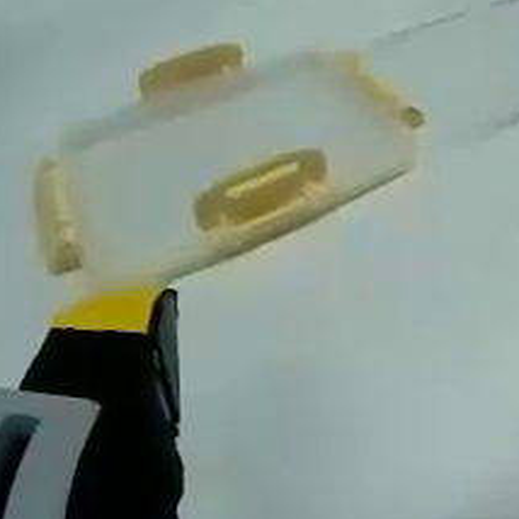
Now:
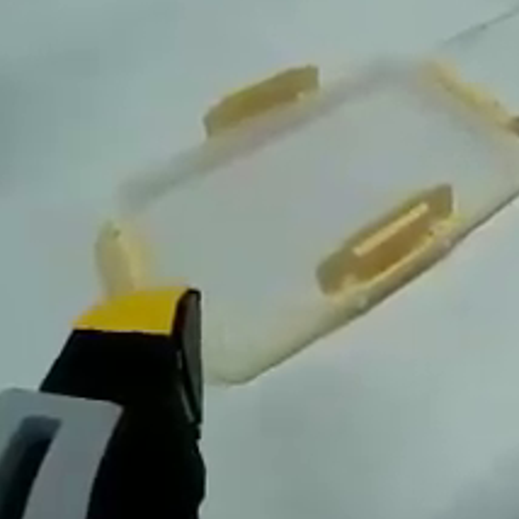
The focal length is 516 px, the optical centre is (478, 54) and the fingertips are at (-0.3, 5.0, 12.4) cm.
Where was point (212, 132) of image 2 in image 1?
[146, 93]
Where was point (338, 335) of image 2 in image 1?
[211, 271]
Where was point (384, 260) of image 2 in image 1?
[256, 207]
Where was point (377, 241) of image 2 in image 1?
[248, 187]
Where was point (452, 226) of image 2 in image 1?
[326, 191]
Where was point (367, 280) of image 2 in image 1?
[241, 223]
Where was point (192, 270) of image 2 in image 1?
[107, 205]
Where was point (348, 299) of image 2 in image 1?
[223, 239]
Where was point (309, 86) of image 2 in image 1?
[234, 62]
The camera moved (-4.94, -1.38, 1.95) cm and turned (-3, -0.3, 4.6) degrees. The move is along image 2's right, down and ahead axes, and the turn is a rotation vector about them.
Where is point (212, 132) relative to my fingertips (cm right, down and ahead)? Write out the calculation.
In image 1: (146, 93)
Lens distortion: too large to triangulate
Depth by eye ≈ 20.9 cm
Right of the camera ≈ -12.0 cm
Down from the camera ≈ 3.5 cm
Offset = (right, down, depth) − fingertips = (-12.0, 3.5, 20.9) − (-0.3, 5.0, 12.4) = (-11.7, -1.5, 8.5) cm
Would closing now pinch that exact spot? no
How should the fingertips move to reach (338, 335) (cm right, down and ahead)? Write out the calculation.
In image 1: (211, 271)
Lens distortion: too large to triangulate
Depth by eye ≈ 16.1 cm
Right of the camera ≈ -5.1 cm
Down from the camera ≈ 10.2 cm
Offset = (right, down, depth) − fingertips = (-5.1, 10.2, 16.1) − (-0.3, 5.0, 12.4) = (-4.8, 5.2, 3.7) cm
Would closing now pinch that exact spot? no
